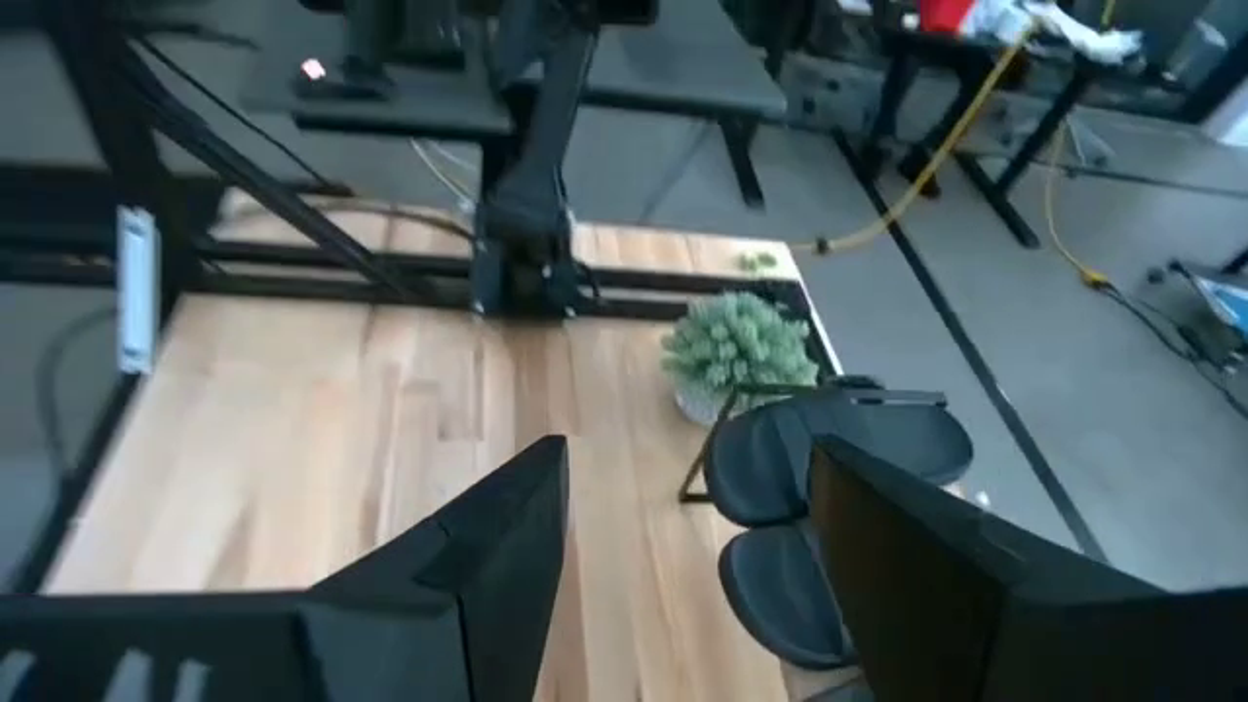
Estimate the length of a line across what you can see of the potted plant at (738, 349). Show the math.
Actual span ≈ 14.6 cm
Opposite edges: (673, 375), (803, 324)
Apparent span = √((803 − 673)² + (375 − 324)²) = 140 px
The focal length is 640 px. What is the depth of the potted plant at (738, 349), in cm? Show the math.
Distance from the camera = focal length × actual span / apparent span = 640 × 14.6 / 140 = 66.7 cm
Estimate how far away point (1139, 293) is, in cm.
289.6
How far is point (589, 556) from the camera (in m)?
0.58
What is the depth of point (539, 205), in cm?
67.8
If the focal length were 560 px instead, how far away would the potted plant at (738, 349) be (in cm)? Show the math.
Distance from the camera = focal length × actual span / apparent span = 560 × 14.6 / 140 = 58.4 cm
